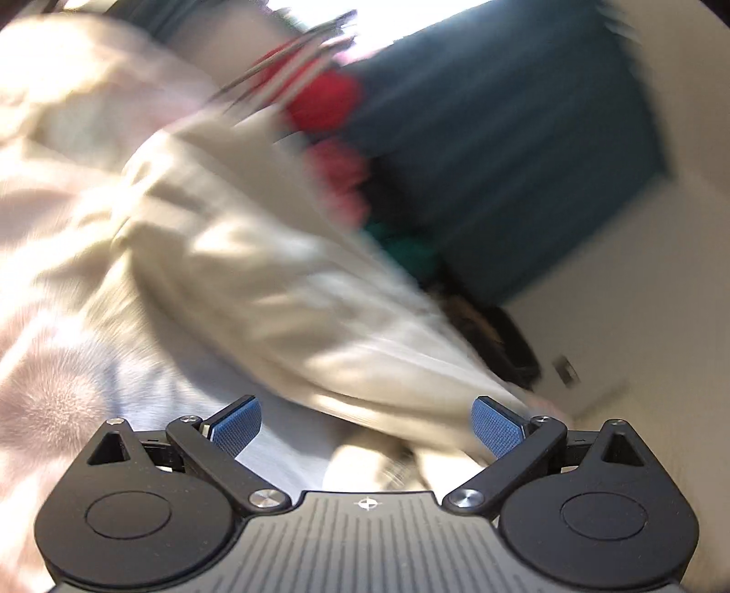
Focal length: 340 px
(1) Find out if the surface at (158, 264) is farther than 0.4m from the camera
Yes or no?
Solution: No.
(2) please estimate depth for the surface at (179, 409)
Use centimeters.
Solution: Close to 15.9cm.
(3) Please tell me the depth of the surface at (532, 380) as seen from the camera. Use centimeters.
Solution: About 165.6cm from the camera.
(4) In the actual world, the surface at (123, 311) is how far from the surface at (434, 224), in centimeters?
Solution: Roughly 170.8cm in a straight line.
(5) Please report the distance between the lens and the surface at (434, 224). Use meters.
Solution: 1.718m.
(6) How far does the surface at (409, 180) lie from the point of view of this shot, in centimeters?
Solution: Approximately 155.3cm.
